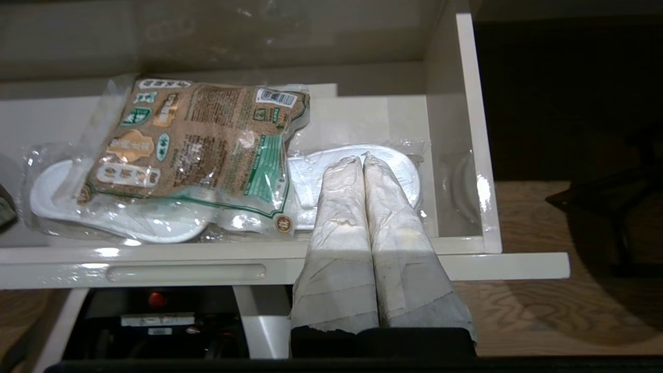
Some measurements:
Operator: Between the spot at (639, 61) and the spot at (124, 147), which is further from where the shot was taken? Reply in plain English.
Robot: The spot at (639, 61), it's more distant.
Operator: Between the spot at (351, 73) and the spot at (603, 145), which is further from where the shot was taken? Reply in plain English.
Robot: The spot at (603, 145), it's more distant.
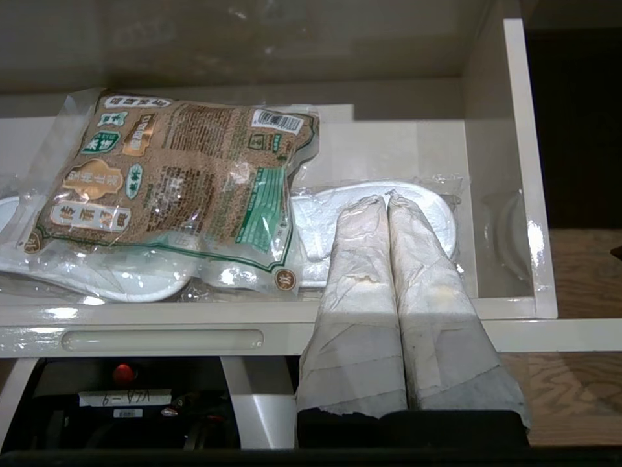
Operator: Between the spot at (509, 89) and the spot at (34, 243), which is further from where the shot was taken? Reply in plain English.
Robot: The spot at (34, 243), it's more distant.
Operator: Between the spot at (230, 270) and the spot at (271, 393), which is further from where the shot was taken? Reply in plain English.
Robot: The spot at (271, 393), it's more distant.
